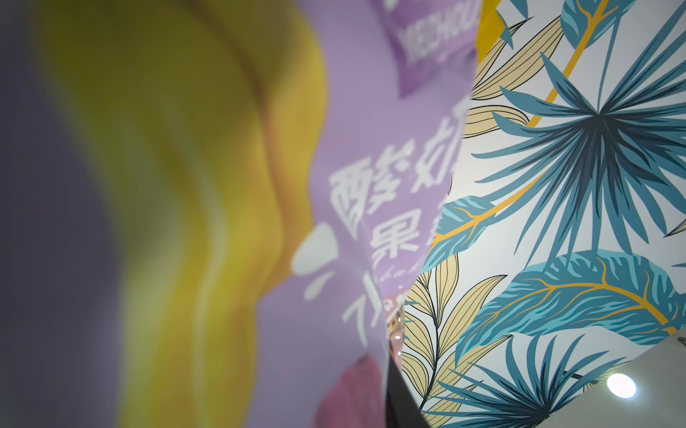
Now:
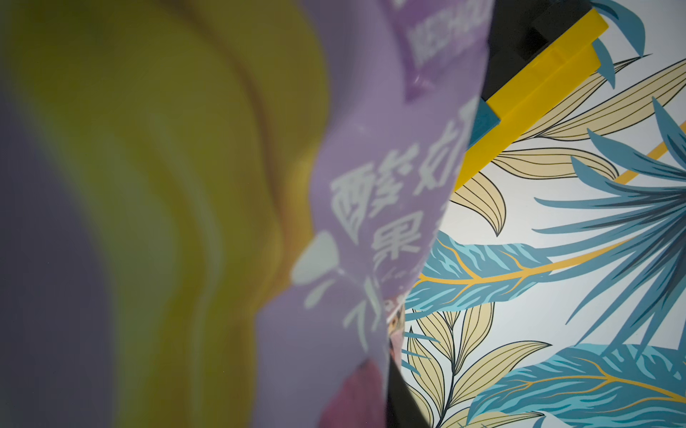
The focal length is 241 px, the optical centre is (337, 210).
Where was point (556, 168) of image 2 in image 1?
[482, 125]
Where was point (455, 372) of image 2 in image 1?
[437, 325]
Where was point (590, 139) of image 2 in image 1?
[503, 95]
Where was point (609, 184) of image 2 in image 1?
[523, 130]
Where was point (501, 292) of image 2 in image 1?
[461, 243]
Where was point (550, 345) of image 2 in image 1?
[506, 275]
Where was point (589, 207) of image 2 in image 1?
[513, 152]
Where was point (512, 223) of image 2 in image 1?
[458, 180]
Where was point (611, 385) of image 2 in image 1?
[554, 292]
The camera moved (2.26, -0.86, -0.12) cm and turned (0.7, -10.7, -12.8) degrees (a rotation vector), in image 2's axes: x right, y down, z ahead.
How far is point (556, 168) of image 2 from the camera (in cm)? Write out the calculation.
In image 1: (482, 125)
Lens distortion: small
Without the rotation = (482, 125) rotated by (-0.7, 10.7, 12.8) degrees = (569, 160)
Shift in x = 569 - 556 = 13 px
Pixels from centre = 569 - 337 = 232 px
Depth = (focal length × move right - pixels from centre × move ahead) / shift = (241 × 2.26 - 232 × (-0.12)) / 13 = (544.66 - (-27.84)) / 13 = 572.5 / 13 = 44.0 cm
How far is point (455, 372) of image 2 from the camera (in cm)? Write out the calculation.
In image 1: (437, 325)
Lens distortion: small, but non-square pixels can throw off triangulation
Depth ≈ 58.3 cm
